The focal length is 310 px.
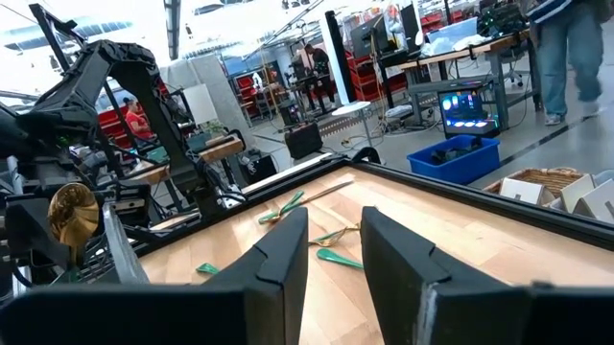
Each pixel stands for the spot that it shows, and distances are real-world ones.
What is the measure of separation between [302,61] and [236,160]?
3470 millimetres

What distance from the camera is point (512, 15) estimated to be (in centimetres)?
290.7

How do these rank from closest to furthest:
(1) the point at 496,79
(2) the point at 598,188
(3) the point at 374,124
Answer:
(2) the point at 598,188 < (1) the point at 496,79 < (3) the point at 374,124

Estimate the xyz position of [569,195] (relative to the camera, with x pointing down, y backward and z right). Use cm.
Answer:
(10.8, -138.8, 117.9)

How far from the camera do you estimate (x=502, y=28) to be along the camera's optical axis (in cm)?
294.6

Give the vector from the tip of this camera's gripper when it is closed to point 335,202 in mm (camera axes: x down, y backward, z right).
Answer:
(44, -532, 51)

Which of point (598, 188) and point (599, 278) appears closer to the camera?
point (599, 278)

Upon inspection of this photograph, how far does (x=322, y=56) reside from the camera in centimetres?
518.7

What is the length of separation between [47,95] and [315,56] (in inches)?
200.68

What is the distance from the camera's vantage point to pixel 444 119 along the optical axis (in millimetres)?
3293

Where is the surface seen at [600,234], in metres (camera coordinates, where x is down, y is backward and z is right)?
(0.066, -0.328, 0.310)

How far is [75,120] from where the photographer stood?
396mm

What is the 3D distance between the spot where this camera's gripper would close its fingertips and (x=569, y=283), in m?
0.321

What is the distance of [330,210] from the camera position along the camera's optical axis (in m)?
0.613

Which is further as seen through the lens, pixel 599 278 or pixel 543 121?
pixel 543 121

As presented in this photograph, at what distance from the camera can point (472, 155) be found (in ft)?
7.520

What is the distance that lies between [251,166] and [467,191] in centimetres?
197.9

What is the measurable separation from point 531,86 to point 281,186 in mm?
3580

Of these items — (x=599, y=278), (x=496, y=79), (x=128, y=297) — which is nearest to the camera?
(x=128, y=297)

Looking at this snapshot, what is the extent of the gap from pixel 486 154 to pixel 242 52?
4069 mm

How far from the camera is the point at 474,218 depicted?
0.442m

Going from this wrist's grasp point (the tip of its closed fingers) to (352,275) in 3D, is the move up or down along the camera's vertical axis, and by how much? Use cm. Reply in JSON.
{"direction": "down", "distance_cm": 11.7}

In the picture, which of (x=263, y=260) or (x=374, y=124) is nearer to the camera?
(x=263, y=260)

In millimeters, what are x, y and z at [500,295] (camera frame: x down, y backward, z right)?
(17, -42, 26)

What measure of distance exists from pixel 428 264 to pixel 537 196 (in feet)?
5.926

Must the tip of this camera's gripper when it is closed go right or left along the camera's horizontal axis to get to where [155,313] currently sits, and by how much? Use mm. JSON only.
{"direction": "left", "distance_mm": 27}

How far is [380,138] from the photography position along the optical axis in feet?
13.414
